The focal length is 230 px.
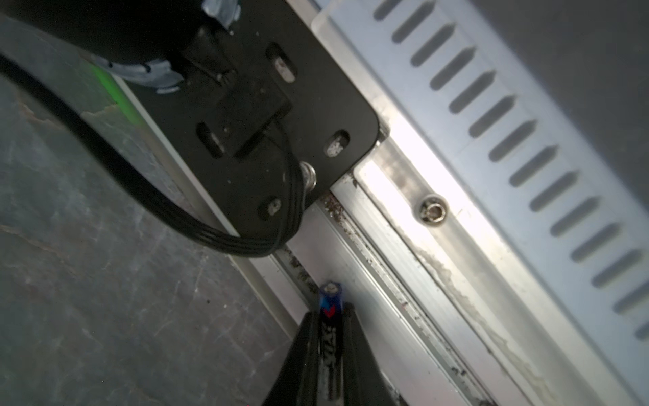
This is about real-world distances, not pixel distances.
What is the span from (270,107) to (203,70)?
30mm

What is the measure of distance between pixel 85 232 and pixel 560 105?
8.27 inches

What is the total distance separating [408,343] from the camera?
93 mm

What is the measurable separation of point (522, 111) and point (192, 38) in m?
0.118

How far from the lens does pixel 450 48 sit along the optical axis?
0.080 metres

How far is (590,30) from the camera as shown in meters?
0.074

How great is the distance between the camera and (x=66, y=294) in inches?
4.70

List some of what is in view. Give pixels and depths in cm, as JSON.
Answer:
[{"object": "black battery", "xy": [329, 330], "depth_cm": 8.8}, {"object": "aluminium rail", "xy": [385, 316], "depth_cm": 9.3}]

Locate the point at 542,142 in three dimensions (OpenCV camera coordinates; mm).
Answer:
(74, -17, 78)

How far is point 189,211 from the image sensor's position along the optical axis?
0.341ft

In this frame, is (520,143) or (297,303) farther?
(297,303)

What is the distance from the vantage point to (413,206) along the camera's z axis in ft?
0.283

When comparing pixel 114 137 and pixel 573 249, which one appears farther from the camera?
pixel 114 137

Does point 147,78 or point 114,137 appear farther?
point 114,137

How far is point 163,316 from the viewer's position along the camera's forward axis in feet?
0.363

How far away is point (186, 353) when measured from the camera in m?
0.110

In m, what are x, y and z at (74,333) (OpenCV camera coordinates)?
(-0.135, 0.068, 0.120)

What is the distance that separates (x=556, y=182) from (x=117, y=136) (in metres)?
0.183
